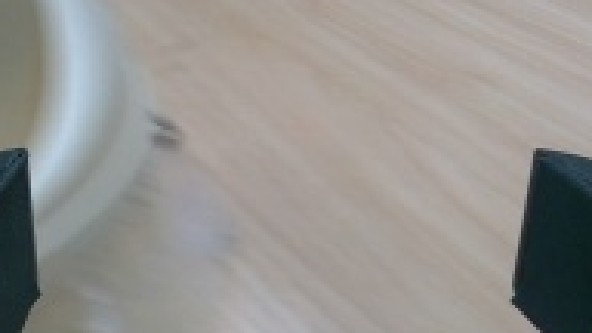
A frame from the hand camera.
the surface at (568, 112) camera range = 38.7cm.
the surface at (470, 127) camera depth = 37.8cm.
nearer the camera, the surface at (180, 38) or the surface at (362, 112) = The surface at (362, 112).
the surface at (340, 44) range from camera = 44.0cm.
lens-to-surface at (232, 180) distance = 35.3cm.
